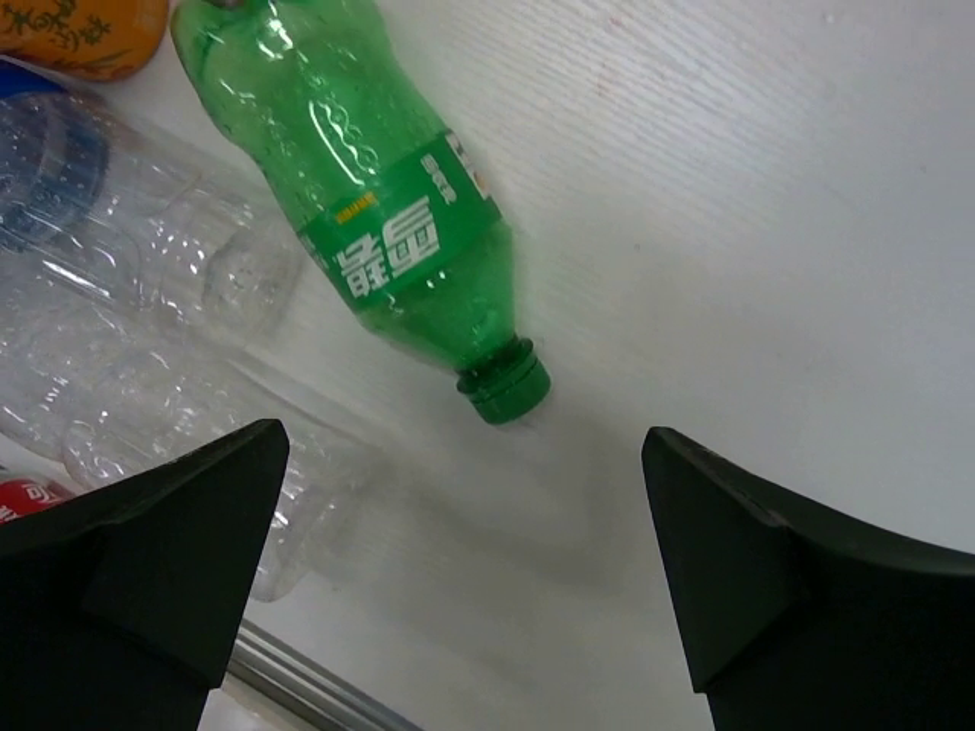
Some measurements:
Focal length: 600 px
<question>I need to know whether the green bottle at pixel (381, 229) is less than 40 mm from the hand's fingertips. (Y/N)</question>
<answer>N</answer>
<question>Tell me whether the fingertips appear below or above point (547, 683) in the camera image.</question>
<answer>above</answer>
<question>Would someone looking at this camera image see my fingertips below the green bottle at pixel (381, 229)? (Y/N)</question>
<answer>Y</answer>
